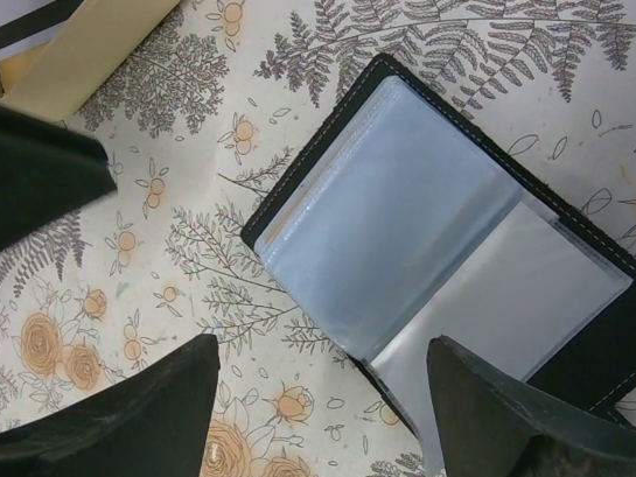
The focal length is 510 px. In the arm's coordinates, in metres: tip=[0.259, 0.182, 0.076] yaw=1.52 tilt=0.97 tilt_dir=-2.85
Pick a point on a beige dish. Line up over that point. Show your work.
Beige dish: at (107, 26)
Where the gripper would land: (391, 331)
Gap right in the picture: about -0.135 m
Gap up in the picture: about 0.147 m
Picture right, in the arm's axes = (cos(yaw), sin(yaw)) = (cos(1.52), sin(1.52)) = (0.051, 0.999)
Picture up, in the arm's axes = (-sin(yaw), cos(yaw)) = (-0.999, 0.051)
Move = gap right * picture right + gap up * picture up = -0.135 * (0.051, 0.999) + 0.147 * (-0.999, 0.051) = (-0.154, -0.127) m
New position = tip + move = (0.259, 0.182) + (-0.154, -0.127) = (0.105, 0.055) m
Length of the move = sqrt((-0.154)^2 + (-0.127)^2) = 0.200 m
Already lined up (within 0.02 m)? 0.200 >= 0.02, so no
